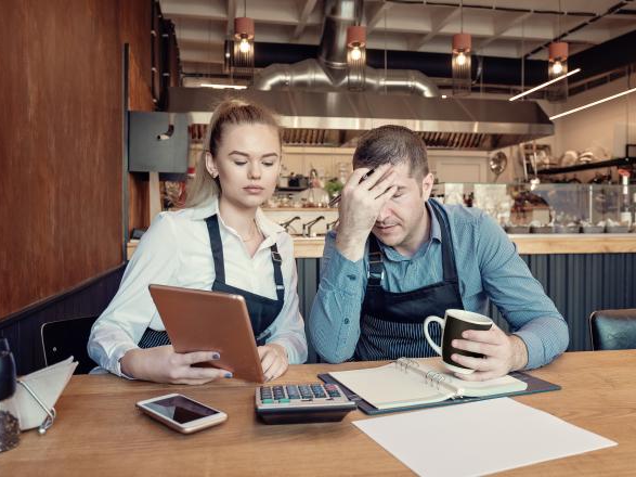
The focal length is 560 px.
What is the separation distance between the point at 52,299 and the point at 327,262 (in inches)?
36.4

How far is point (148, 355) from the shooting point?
1106mm

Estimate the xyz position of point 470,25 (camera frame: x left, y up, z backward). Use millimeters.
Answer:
(-1938, 2700, -7101)

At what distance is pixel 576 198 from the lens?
474 cm

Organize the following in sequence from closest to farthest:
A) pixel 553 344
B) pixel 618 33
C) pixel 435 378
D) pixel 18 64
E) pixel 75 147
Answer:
pixel 435 378, pixel 553 344, pixel 18 64, pixel 75 147, pixel 618 33

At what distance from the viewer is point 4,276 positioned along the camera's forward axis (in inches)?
55.2

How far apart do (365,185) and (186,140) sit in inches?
98.1

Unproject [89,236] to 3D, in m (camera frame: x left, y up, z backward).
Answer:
(0.98, 0.01, -2.41)

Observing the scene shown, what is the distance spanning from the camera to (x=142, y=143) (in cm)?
351

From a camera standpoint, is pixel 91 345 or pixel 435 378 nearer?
pixel 435 378

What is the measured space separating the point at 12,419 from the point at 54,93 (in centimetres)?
135

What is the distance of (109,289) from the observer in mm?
2871

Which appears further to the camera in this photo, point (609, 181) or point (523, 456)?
point (609, 181)

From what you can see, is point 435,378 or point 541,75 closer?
point 435,378

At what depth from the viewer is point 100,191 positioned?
268 centimetres

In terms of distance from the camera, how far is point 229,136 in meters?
1.60

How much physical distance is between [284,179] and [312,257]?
4.51m

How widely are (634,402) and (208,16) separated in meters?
6.46

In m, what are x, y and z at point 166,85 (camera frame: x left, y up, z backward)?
(1.56, 1.58, -5.79)

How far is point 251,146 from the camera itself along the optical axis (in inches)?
61.8

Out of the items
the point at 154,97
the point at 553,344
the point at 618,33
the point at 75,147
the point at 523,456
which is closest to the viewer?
the point at 523,456

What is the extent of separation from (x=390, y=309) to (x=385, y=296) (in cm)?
4

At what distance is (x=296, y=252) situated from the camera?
3390 millimetres
